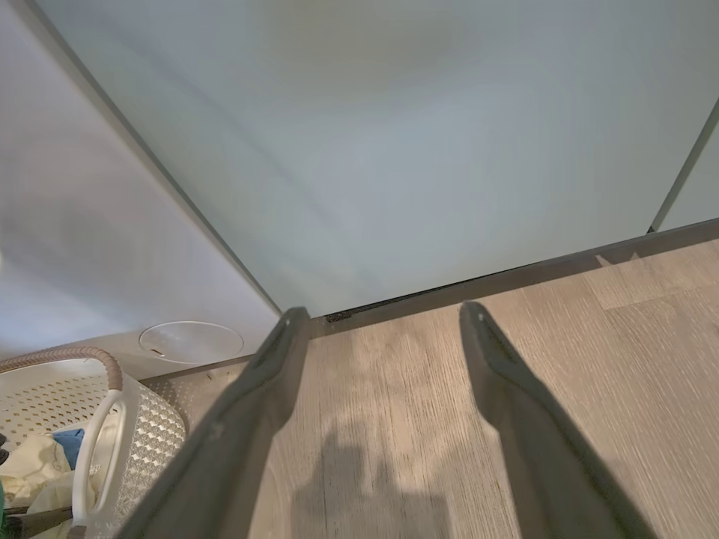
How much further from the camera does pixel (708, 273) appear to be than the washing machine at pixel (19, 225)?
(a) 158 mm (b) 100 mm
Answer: (a) 158 mm
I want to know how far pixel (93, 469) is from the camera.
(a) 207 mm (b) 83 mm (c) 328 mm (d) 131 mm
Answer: (c) 328 mm
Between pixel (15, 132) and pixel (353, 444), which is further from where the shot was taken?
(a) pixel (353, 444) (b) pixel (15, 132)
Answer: (a) pixel (353, 444)
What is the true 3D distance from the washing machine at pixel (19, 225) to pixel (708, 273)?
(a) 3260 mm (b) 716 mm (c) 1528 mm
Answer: (b) 716 mm
